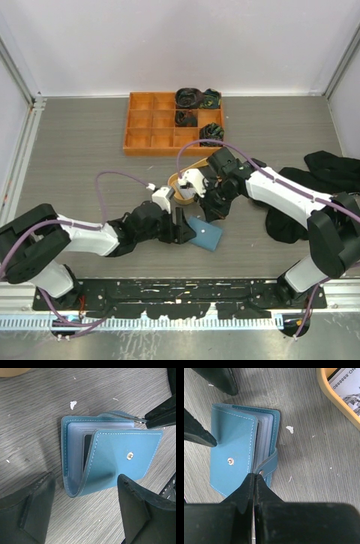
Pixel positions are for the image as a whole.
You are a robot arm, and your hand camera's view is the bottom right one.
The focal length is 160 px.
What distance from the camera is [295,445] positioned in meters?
0.192

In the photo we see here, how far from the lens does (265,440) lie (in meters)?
0.167

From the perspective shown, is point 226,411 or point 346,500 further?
point 346,500

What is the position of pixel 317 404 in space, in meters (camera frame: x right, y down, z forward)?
(0.047, -0.055, 0.173)

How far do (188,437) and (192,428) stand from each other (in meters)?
0.027

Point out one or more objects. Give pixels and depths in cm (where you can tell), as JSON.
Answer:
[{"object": "holder", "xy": [232, 452], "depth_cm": 16.2}, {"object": "tan dish", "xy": [356, 423]}]

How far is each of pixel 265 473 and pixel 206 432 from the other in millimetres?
68

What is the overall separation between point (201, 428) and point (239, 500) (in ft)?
0.243

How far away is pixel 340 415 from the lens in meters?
0.174

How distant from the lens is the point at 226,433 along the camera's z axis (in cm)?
15.9

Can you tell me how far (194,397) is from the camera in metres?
0.187

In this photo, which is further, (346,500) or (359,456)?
(346,500)

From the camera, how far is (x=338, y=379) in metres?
0.153

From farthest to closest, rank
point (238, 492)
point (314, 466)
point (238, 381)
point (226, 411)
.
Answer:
1. point (314, 466)
2. point (238, 381)
3. point (226, 411)
4. point (238, 492)

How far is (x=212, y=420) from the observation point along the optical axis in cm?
16.4

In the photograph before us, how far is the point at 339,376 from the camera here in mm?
152

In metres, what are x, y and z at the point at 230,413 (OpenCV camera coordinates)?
(-0.040, -0.040, 0.149)

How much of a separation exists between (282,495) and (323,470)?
0.063 metres
